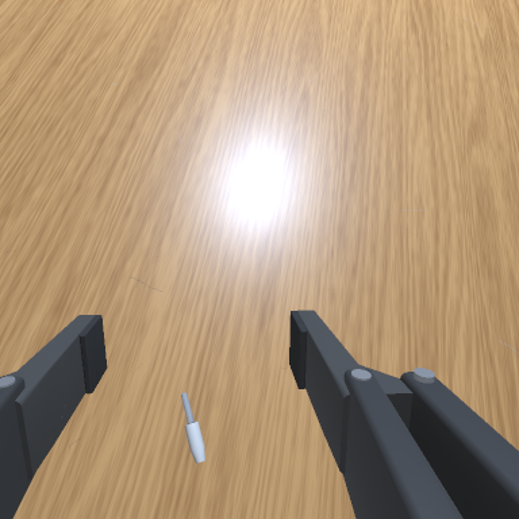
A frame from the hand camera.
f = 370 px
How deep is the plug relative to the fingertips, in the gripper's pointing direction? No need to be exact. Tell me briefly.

Roughly 5 centimeters.

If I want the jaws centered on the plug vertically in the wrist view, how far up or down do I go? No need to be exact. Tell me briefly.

Go 8 centimeters down.

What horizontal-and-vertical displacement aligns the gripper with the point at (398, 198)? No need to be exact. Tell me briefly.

Translate 15 centimeters right and 4 centimeters up.

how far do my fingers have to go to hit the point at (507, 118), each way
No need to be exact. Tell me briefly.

Move the gripper 28 centimeters right, 11 centimeters up and 23 centimeters forward.

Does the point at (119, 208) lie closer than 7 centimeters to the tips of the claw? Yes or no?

No

